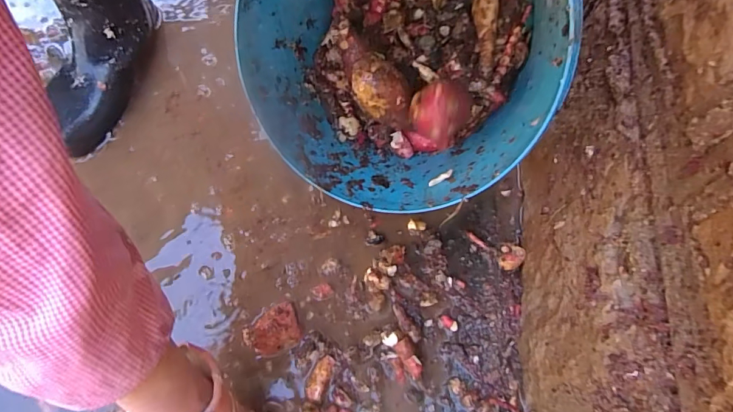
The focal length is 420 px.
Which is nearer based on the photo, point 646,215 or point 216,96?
point 646,215

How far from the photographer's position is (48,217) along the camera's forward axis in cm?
16.6

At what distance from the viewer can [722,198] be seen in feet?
0.751

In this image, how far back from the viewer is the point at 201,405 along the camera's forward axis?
29.2 cm

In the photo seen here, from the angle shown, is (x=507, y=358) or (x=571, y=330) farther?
(x=507, y=358)

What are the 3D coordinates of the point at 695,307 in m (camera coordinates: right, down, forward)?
(0.184, 0.058, 0.241)

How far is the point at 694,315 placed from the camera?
24.1cm

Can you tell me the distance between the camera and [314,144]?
0.406 meters

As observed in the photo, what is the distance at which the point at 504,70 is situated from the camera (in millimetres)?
453

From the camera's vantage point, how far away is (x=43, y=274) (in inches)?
6.83

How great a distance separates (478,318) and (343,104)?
10.33 inches

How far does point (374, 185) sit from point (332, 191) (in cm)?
4.4

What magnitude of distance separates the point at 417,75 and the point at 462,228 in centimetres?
17.4

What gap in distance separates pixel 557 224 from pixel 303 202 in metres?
0.266

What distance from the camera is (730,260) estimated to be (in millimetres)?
218

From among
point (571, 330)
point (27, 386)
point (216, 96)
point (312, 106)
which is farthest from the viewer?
point (216, 96)

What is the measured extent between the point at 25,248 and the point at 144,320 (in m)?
0.091

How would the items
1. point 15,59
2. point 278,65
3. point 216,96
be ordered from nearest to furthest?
point 15,59, point 278,65, point 216,96

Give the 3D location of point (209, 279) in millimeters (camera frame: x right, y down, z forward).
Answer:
(-170, 80, 436)

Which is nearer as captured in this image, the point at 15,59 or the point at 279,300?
the point at 15,59

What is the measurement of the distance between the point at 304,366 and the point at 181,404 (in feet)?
0.467

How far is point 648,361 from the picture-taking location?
10.25 inches

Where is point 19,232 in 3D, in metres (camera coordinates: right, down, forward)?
(-0.141, 0.011, 0.162)
